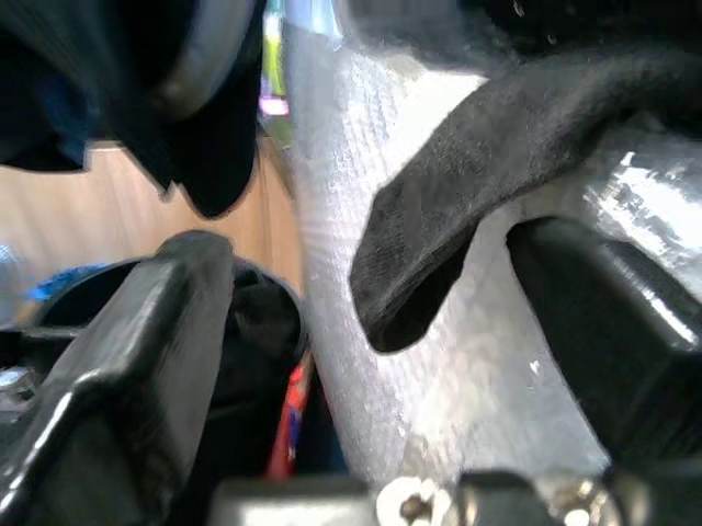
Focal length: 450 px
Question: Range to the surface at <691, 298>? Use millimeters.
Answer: 64 mm

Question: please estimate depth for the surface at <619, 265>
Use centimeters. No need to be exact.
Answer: 7 cm

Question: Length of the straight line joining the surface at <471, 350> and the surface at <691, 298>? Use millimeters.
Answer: 94 mm

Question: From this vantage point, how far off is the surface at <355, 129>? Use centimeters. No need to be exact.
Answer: 22 cm

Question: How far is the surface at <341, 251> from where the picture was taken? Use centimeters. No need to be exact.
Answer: 24 cm

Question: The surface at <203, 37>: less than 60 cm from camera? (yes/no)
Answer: yes

